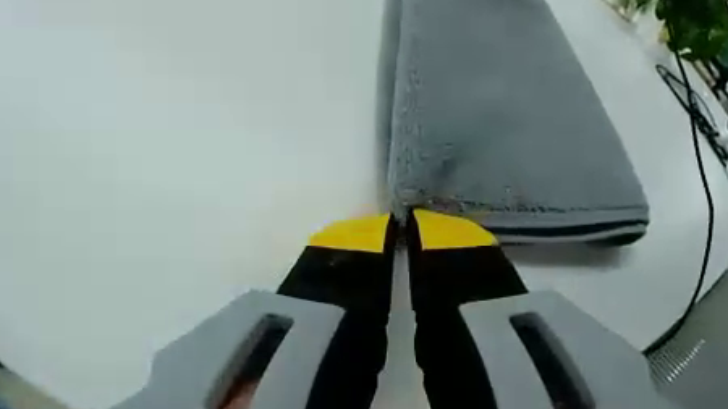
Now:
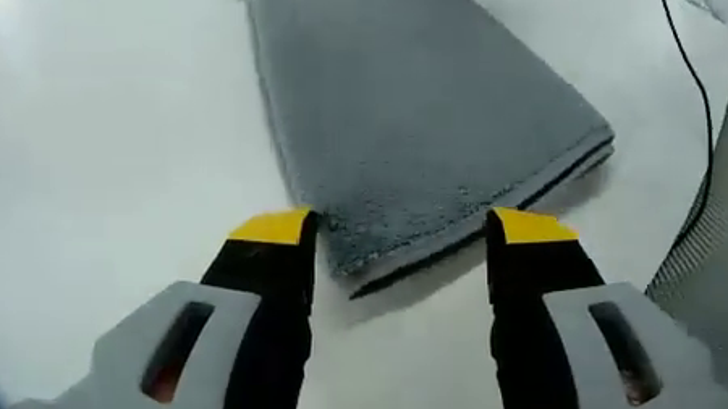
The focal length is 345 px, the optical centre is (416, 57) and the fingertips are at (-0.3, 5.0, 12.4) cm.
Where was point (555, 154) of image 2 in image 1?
[597, 206]
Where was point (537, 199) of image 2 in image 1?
[560, 236]
